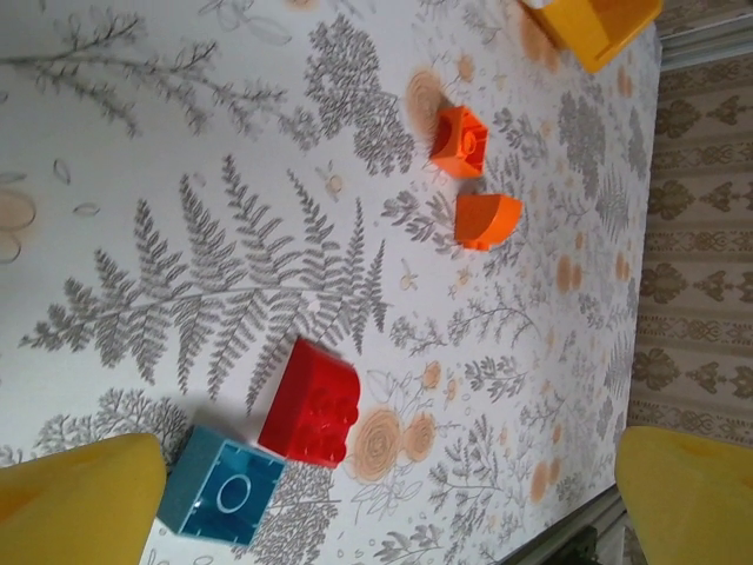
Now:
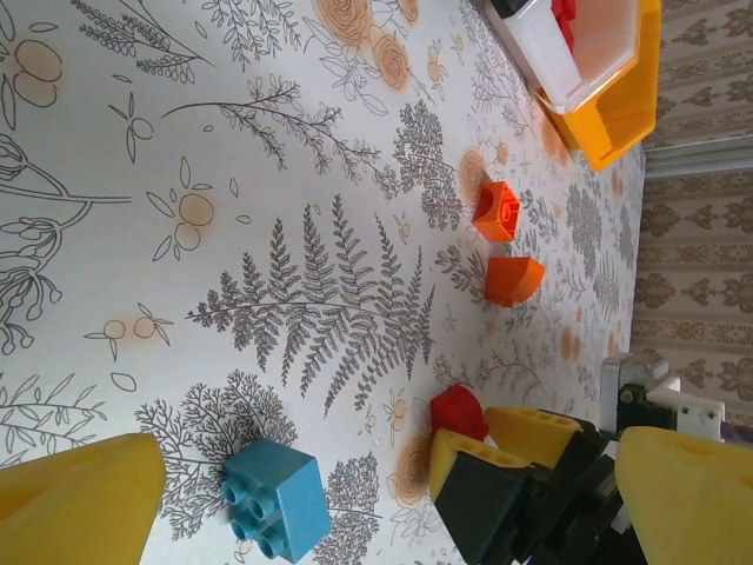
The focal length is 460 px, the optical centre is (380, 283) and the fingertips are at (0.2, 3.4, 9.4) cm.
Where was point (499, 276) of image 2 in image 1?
[469, 217]
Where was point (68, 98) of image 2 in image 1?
out of view
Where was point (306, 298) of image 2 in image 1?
[200, 289]
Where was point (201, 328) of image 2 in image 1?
[47, 353]
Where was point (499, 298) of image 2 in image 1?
[471, 242]
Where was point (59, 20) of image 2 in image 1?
out of view
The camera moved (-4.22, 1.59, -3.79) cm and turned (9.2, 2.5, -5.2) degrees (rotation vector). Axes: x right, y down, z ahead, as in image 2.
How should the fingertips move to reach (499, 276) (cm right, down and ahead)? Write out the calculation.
Match in image 1: (469, 217)
Lens distortion: small
Without the rotation = (469, 217) rotated by (-9.2, -2.5, 5.2) degrees = (450, 299)
Shift in x = 450 - 499 = -49 px
Pixels from centre = 450 - 380 = 70 px
Depth = (focal length * move right - pixels from centre * move ahead) / shift = (460 * (-4.22) - 70 * (-3.79)) / (-49) = (-1941.2 - (-265.3)) / (-49) = -1675.9 / (-49) = 34.2 cm
Right of the camera = (x - centre x) * depth / focal length = (499 - 380) * 34.2 / 460 = 8.8 cm
Down from the camera = (y - centre y) * depth / focal length = (276 - 283) * 34.2 / 460 = -0.5 cm
Offset = (right, down, depth) - fingertips = (8.8, -0.5, 34.2) - (0.2, 3.4, 9.4) = (8.6, -3.9, 24.8) cm
Would the fingertips close on that exact spot? no
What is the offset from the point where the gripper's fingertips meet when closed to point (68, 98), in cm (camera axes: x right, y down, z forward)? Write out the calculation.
Match in image 1: out of view, so can't triangulate
Estimated depth: about 12.9 cm
Right of the camera: about -8.9 cm
Down from the camera: about -5.3 cm
Offset = (right, down, depth) - fingertips = (-8.9, -5.3, 12.9) - (0.2, 3.4, 9.4) = (-9.1, -8.7, 3.5) cm
Would the fingertips close on that exact spot? no
